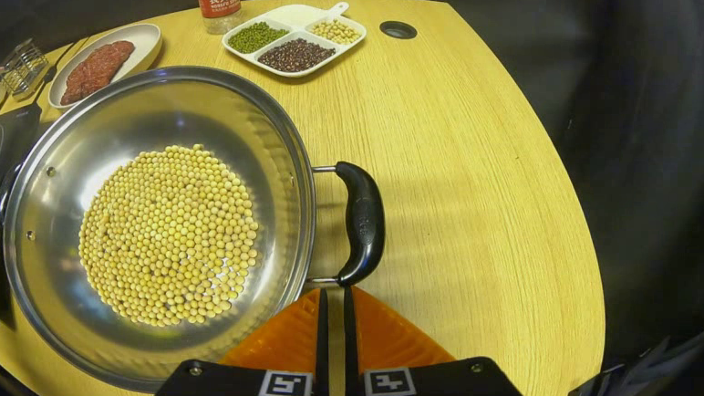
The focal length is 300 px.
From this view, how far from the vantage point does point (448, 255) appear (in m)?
0.22

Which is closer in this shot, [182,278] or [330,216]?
[182,278]

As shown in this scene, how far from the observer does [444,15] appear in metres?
0.40

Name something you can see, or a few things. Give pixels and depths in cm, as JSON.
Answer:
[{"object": "pot", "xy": [159, 224], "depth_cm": 19.1}]

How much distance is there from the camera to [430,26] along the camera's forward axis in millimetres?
375

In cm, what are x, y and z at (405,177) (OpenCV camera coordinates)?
(4.6, -1.9, 24.7)

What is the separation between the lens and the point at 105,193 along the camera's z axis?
19.0 centimetres

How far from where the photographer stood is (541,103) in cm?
56.7

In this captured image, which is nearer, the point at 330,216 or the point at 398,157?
the point at 330,216

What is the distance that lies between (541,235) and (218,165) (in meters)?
0.29

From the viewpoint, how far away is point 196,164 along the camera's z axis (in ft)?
0.70

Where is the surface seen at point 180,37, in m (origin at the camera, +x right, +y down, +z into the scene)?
(-0.268, -0.281, 0.332)

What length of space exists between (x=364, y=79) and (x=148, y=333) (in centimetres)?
34.1

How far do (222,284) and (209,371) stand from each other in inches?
4.90

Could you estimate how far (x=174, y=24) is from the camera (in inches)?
13.89

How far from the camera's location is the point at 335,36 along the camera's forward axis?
0.32m

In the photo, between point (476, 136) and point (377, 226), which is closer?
point (377, 226)

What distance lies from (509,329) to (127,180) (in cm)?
35.2
